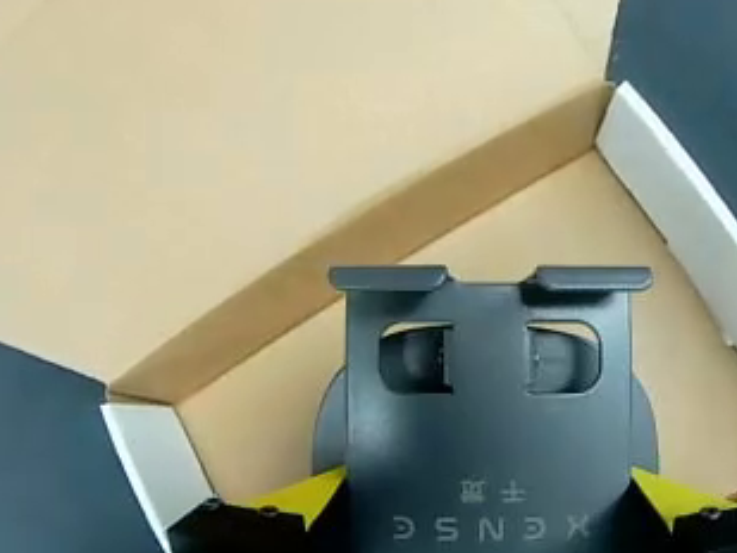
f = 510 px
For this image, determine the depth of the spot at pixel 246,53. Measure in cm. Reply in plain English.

It's roughly 12.1 cm from the lens.

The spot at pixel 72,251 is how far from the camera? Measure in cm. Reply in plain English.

About 12.4 cm from the camera.

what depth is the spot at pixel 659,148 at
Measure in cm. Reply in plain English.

About 12.5 cm from the camera.

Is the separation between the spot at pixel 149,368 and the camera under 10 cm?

no

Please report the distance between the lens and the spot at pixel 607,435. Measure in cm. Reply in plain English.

About 8.3 cm.

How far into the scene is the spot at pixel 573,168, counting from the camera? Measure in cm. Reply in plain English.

Looks like 16.6 cm.

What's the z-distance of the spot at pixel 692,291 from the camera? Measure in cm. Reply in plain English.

It's 14.7 cm away.

